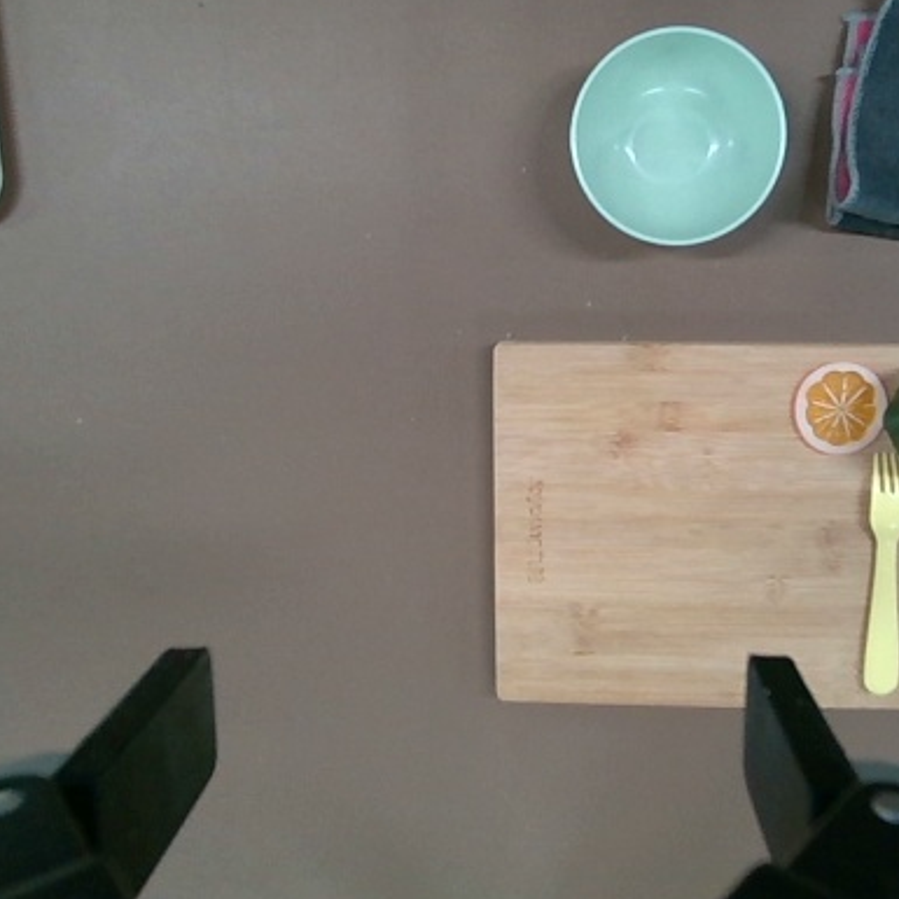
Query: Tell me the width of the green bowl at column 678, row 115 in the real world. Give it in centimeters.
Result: approx. 11.9 cm
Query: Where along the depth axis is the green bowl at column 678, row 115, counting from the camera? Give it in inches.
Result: approx. 21.1 in
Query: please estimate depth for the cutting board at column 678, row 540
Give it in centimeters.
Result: approx. 57.4 cm
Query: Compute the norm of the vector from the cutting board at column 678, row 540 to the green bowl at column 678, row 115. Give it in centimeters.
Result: approx. 26.3 cm
